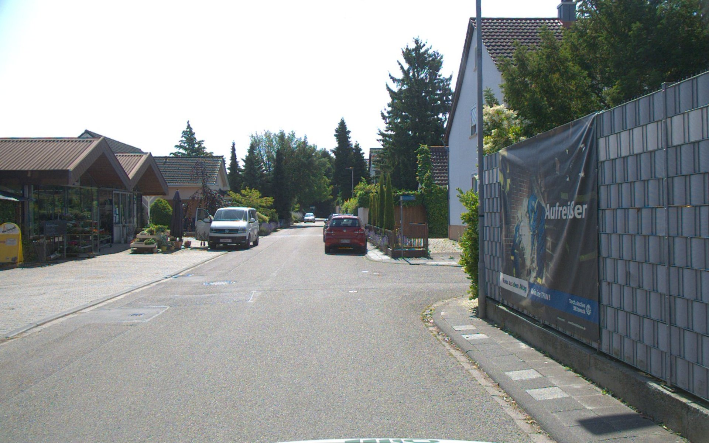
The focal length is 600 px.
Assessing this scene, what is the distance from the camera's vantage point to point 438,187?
118ft

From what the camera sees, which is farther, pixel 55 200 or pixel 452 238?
pixel 452 238

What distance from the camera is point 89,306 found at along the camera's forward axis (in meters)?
11.2

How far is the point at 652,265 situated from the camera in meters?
4.56

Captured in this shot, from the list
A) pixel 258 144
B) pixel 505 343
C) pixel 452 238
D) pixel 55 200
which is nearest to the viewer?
pixel 505 343

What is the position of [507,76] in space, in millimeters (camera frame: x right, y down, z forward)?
(2619, -2403, 10634)

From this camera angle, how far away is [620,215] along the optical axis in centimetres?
504

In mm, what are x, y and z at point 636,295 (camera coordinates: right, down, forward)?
(2218, 596, 4787)

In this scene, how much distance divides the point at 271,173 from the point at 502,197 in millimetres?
63211

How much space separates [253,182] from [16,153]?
42.4 metres

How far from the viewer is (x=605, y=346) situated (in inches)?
211

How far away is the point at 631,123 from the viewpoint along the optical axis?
4.81 meters

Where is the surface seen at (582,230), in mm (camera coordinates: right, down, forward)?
(2109, 115, 5655)

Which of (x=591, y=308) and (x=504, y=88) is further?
(x=504, y=88)

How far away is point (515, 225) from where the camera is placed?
7.77 m

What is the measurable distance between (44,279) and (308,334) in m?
11.7

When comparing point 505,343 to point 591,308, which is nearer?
point 591,308

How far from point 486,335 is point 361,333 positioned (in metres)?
1.63

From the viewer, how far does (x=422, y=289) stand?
40.5 ft

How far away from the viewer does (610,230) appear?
5341 mm

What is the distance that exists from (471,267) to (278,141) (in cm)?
6440

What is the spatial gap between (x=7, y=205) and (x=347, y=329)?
17.6m

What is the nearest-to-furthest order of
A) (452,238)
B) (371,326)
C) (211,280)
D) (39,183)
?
(371,326), (211,280), (39,183), (452,238)
